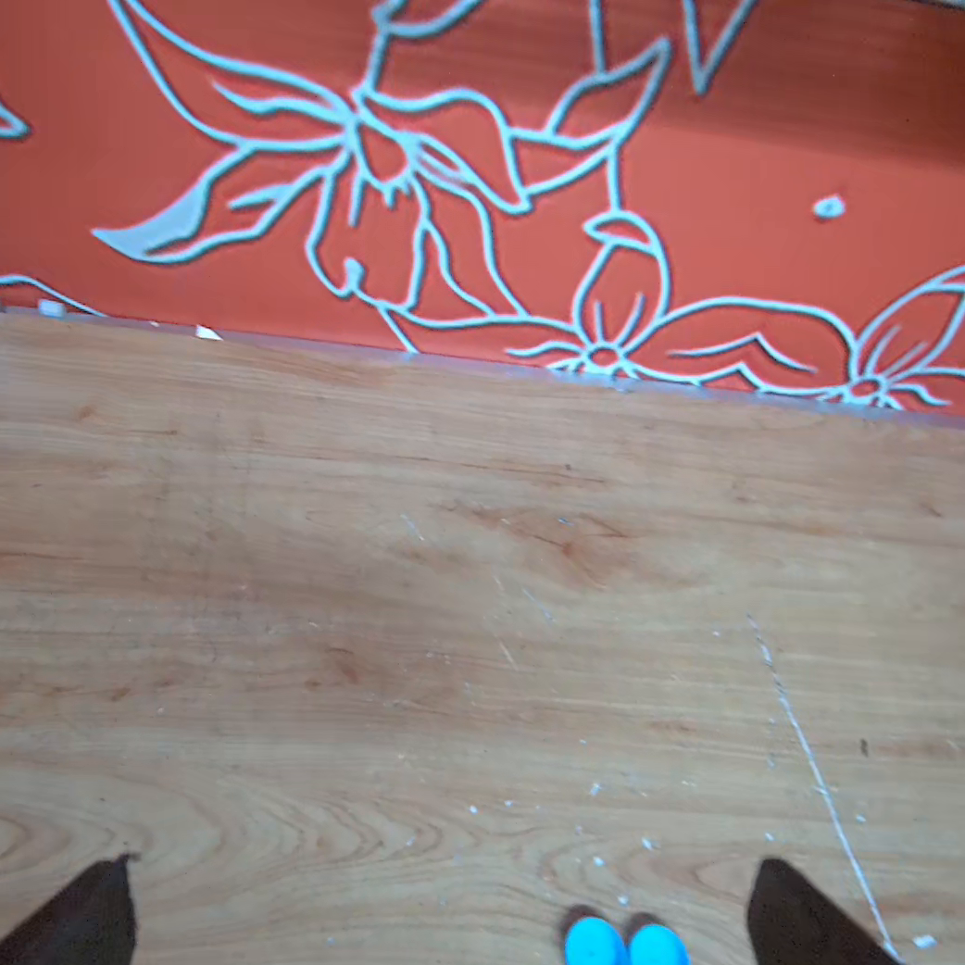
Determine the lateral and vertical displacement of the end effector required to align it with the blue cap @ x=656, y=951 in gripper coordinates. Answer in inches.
4.0 inches right; 7.5 inches down
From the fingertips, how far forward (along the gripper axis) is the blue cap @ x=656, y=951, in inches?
4.3 inches
